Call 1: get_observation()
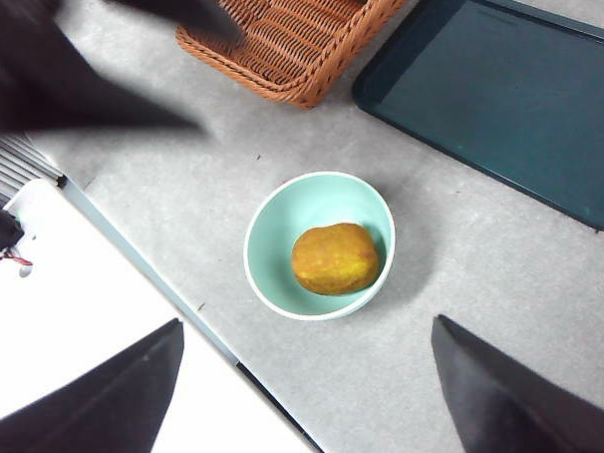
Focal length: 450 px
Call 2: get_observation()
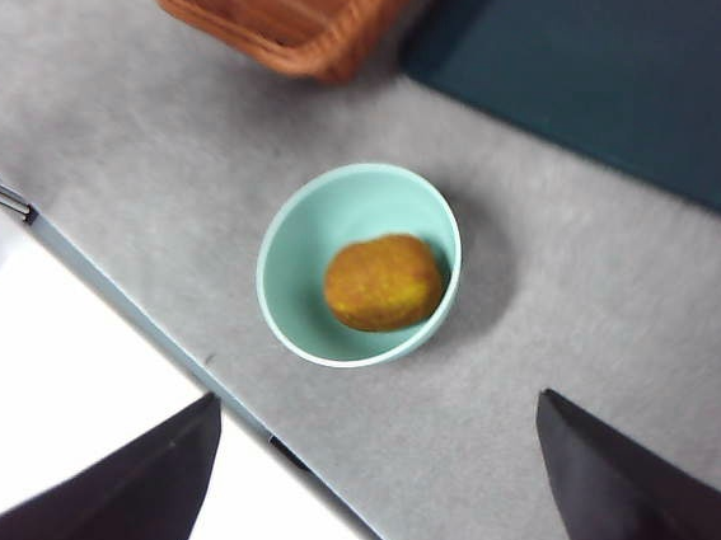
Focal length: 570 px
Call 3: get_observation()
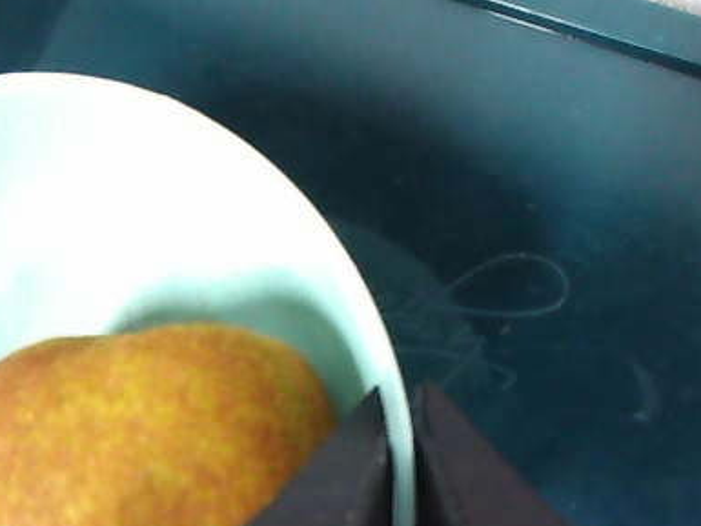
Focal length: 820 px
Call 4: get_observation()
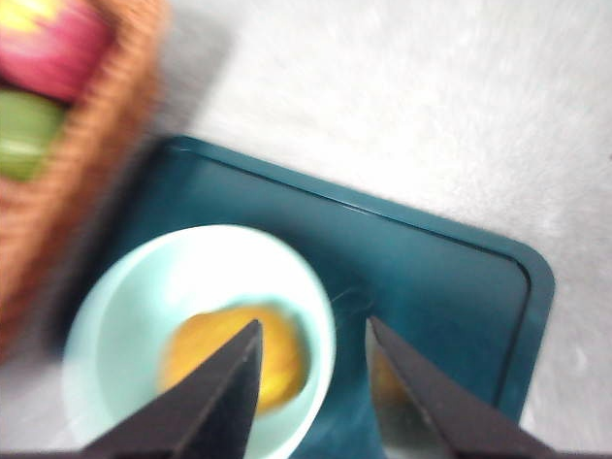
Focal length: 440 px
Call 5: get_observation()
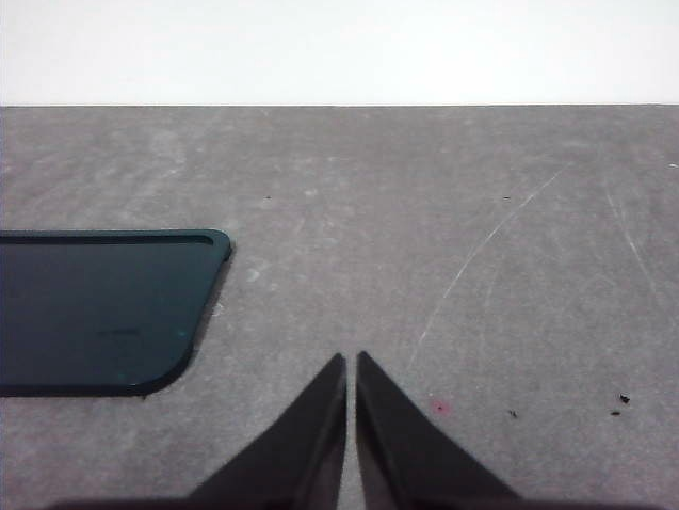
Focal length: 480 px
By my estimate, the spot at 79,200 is 0.454 m from the camera.
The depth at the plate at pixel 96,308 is 0.318 m.
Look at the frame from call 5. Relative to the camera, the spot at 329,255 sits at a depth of 0.372 m.
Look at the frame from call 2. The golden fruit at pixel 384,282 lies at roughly 0.318 m from the camera.
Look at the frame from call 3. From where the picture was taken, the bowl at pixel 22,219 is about 0.149 m away.
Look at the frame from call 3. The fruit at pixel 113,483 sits 0.119 m from the camera.
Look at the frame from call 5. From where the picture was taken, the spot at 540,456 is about 0.227 m away.
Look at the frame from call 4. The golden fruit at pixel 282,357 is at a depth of 0.216 m.
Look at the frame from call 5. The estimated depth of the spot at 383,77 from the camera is 0.653 m.
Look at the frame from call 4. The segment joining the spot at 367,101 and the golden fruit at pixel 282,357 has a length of 0.180 m.
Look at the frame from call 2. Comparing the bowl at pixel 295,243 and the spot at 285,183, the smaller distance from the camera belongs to the bowl at pixel 295,243.
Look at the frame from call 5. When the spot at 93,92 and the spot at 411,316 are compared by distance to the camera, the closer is the spot at 411,316.
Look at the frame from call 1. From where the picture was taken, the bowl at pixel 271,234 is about 0.378 m away.
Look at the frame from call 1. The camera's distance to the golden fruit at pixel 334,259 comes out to 0.341 m.
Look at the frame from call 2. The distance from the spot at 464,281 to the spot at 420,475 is 0.117 m.
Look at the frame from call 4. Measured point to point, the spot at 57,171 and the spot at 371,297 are 0.186 m apart.
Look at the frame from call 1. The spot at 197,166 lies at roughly 0.478 m from the camera.
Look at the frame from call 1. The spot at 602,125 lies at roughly 0.353 m from the camera.
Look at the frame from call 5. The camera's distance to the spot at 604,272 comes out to 0.347 m.
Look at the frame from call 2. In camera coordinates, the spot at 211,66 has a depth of 0.482 m.
